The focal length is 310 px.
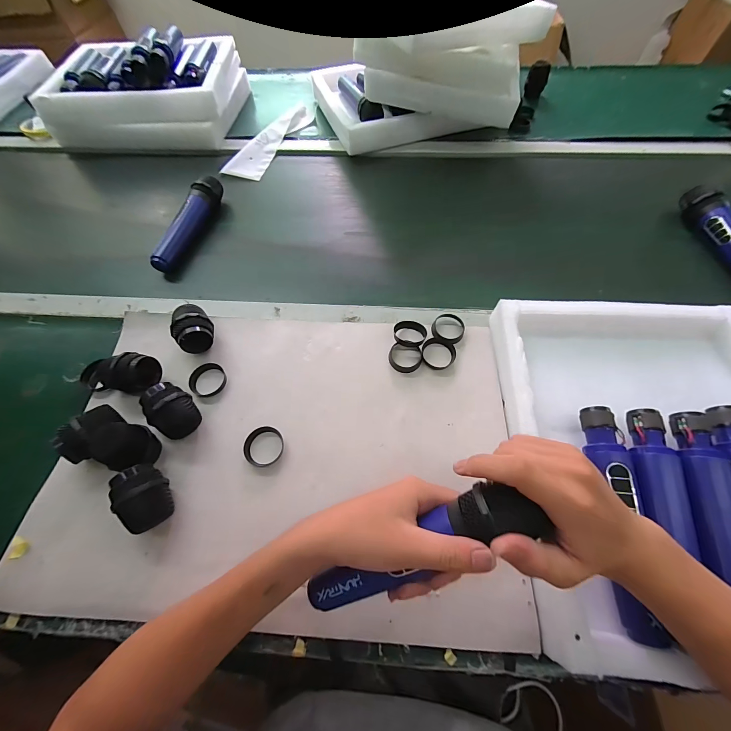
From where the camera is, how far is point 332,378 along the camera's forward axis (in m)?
0.395

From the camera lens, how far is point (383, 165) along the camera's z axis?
2.143 ft

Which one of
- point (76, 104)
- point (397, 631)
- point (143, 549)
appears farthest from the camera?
point (76, 104)

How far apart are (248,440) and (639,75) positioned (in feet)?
4.019

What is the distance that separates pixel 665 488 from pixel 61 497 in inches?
24.05

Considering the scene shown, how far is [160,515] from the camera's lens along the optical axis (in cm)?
31.4

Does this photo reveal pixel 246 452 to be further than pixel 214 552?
Yes

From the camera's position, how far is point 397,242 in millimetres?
621

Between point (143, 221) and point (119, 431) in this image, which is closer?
point (119, 431)

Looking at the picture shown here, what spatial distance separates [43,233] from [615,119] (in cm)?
150.9

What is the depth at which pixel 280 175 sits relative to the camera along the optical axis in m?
0.626

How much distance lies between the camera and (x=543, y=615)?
27.1 centimetres

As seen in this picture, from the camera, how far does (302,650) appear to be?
0.903ft

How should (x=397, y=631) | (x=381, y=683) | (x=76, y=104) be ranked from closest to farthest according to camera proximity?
(x=397, y=631) < (x=381, y=683) < (x=76, y=104)

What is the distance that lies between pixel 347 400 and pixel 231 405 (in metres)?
0.145

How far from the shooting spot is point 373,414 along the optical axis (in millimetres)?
375

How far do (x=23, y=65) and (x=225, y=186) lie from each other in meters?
0.767

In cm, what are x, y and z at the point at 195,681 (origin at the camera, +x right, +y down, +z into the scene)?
(-13.2, 24.5, 23.8)

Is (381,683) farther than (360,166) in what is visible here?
No

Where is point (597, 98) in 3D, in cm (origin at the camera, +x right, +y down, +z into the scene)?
(53.2, -61.3, 70.8)

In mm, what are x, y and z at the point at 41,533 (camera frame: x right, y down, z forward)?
(-338, 175, 321)

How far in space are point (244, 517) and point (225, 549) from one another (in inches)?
1.21

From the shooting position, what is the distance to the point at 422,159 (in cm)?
66.1
